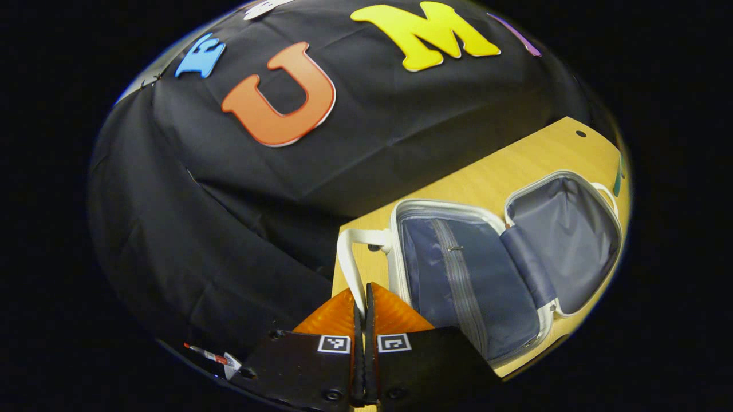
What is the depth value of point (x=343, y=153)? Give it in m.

I'd say 0.426 m.

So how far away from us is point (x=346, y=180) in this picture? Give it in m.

0.471 m, roughly.

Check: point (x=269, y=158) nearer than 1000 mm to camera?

Yes.

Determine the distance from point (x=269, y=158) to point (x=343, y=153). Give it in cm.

approx 20.4 cm

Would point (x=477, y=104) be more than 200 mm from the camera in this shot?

Yes.

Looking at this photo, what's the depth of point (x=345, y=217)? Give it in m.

Depth: 0.548 m.

